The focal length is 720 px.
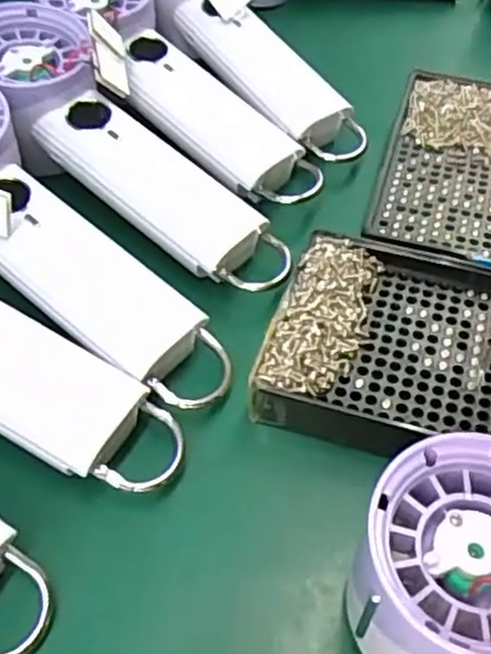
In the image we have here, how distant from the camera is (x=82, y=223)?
31.1 cm

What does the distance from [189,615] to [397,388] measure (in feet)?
0.363

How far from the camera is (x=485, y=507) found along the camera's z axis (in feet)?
0.693

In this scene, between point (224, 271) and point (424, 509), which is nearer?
point (424, 509)

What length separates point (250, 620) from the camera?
0.806ft

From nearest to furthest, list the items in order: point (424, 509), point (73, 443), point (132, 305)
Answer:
point (424, 509), point (73, 443), point (132, 305)

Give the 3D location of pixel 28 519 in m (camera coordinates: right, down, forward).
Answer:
(-0.076, 0.068, 0.261)

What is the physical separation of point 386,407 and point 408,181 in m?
0.135

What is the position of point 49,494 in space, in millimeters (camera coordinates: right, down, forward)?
(-71, 60, 267)

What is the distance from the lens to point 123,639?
0.247 meters

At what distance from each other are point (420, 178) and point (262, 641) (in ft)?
0.740

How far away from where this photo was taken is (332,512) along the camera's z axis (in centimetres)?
26.4

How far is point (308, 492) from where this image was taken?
0.888 feet

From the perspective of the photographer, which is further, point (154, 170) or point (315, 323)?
point (154, 170)

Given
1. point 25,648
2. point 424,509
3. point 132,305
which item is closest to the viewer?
point 424,509

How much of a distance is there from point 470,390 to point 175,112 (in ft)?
0.653

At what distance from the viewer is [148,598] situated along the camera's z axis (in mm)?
253

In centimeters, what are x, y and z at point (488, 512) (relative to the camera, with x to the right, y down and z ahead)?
(7.1, 5.4, 21.0)

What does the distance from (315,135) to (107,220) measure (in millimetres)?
121

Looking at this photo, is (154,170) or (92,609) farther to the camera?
(154,170)

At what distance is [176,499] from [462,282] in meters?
0.151

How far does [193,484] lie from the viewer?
275 mm

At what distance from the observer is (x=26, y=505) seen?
0.263m
